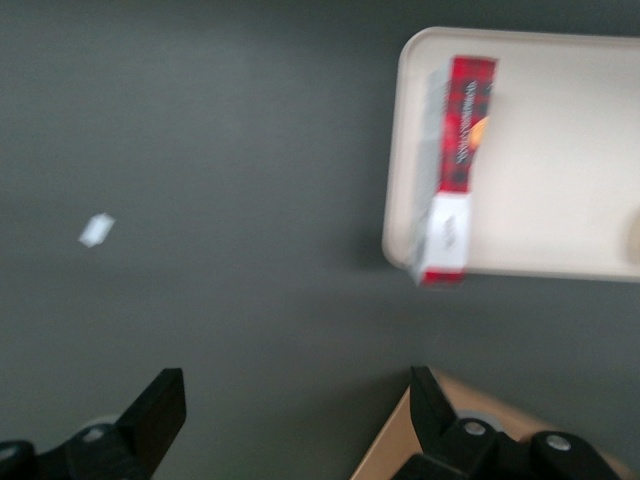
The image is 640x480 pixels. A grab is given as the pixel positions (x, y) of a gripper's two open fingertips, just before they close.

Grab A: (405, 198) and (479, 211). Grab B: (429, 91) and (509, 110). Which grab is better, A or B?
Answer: A

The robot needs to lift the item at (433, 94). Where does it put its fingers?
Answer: [[410, 153], [481, 185]]

